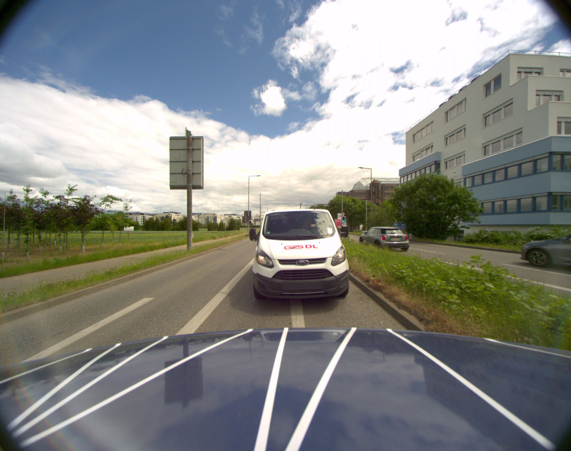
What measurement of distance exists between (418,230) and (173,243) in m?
24.9

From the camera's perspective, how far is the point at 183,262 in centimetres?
913

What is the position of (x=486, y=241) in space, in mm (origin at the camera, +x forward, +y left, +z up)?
(17767, -17686, -1173)

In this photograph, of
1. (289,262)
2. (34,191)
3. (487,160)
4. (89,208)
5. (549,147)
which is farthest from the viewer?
(487,160)

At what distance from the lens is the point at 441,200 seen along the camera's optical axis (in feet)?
52.1

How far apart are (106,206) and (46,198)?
596 centimetres

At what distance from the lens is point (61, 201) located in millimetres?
16840

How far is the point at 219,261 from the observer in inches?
390

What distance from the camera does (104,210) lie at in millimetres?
19475

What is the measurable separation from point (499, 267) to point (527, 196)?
2077 cm

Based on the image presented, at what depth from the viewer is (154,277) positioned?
22.8 ft

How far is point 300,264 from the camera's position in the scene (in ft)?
11.3

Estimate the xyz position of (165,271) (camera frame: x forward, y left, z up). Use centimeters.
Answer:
(775, 469, -168)

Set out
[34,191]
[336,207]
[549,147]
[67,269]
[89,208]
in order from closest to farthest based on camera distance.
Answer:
[67,269]
[89,208]
[549,147]
[34,191]
[336,207]

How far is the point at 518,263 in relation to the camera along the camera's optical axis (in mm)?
8213

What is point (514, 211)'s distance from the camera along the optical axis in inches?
865

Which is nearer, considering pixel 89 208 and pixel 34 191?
pixel 89 208

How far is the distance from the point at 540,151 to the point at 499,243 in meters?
10.6

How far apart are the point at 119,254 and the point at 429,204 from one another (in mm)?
24501

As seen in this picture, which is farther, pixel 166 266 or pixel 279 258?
pixel 166 266

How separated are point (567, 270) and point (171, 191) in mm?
18118

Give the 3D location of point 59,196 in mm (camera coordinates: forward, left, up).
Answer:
(18876, 21348, 2920)

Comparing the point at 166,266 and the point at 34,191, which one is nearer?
the point at 166,266
